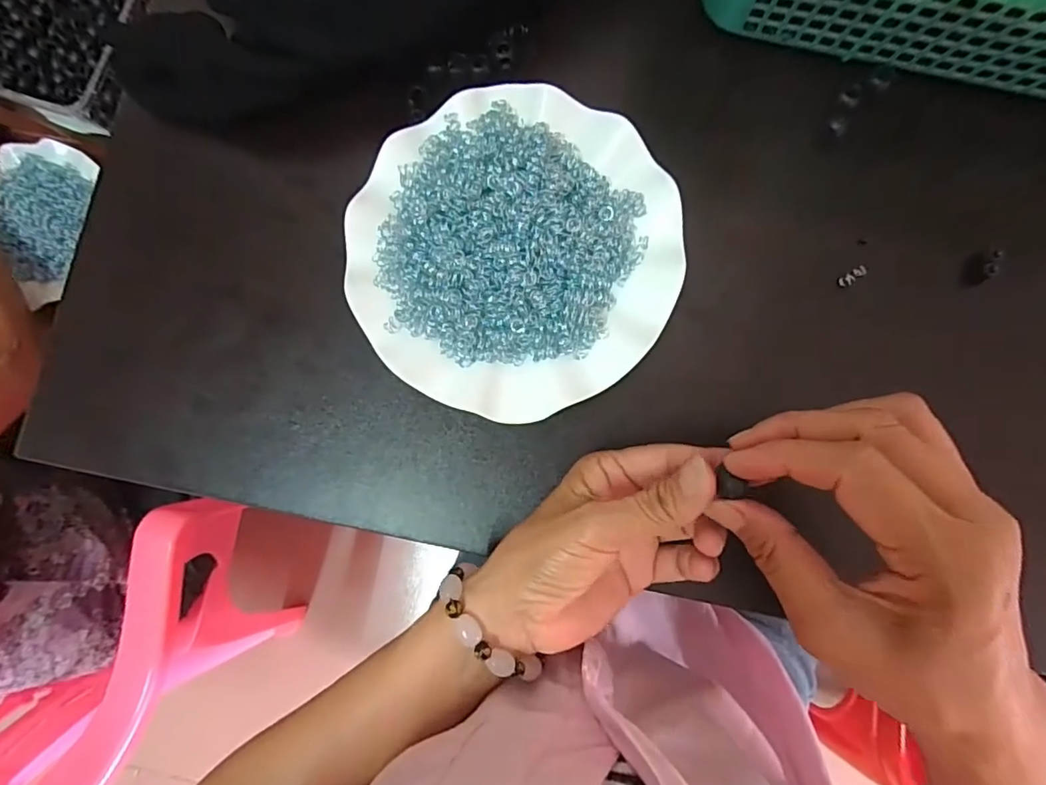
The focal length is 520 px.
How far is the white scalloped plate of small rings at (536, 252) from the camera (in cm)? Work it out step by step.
Edges: (345, 252), (685, 252)
Physical size ≈ 19.4 cm
Size in the image = 685 - 345 = 340 px
Distance from the camera = focal length · physical size / size in the image = 520 · 19.4 / 340 = 29.7 cm
